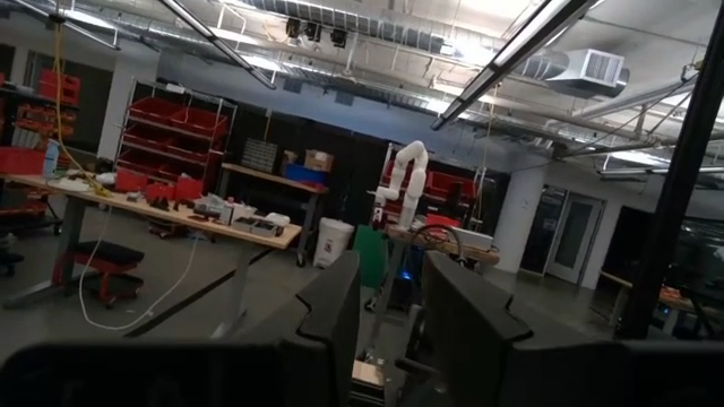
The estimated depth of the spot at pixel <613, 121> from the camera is 4351 mm.
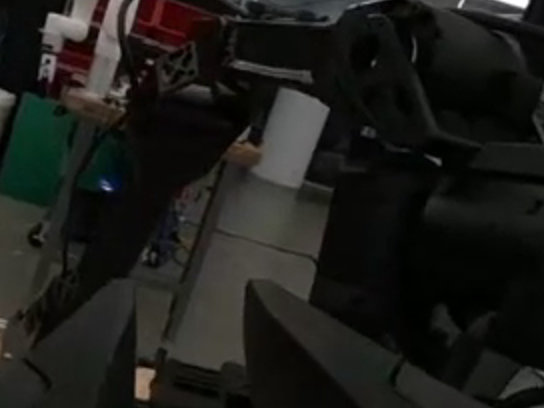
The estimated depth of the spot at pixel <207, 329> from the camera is 3186 mm.
